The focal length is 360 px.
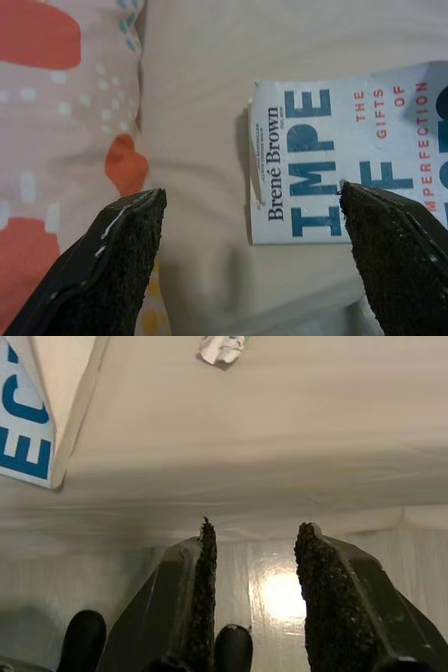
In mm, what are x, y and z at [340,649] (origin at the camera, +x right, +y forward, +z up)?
(23, 70, -28)

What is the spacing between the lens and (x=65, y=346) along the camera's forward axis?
229 mm

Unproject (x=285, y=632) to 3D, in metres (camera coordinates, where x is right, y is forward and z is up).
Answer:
(0.106, 0.632, -0.225)

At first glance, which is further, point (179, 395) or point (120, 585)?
point (120, 585)

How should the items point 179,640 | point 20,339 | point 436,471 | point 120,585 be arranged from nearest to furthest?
point 179,640
point 20,339
point 436,471
point 120,585

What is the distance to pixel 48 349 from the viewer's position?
0.223 m

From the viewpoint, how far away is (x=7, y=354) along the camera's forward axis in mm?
226

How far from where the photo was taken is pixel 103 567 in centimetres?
65.7

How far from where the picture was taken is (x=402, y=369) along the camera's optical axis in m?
0.250

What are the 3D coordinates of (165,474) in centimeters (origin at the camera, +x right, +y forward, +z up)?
(-4.1, 25.5, 2.1)

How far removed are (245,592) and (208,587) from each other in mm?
588

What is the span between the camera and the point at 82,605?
0.647 m

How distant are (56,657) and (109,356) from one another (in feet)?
1.871

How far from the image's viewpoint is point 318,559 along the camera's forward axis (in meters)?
0.088

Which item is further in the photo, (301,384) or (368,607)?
(301,384)

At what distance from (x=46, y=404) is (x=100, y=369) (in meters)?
0.044

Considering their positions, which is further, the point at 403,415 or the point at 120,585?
the point at 120,585

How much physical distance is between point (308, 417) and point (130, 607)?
206mm

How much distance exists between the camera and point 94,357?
24.0 centimetres

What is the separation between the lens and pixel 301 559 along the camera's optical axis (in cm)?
10.2

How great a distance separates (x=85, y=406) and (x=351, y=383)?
0.584 feet

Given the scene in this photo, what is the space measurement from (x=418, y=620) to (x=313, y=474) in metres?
0.217

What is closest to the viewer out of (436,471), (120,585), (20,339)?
(20,339)
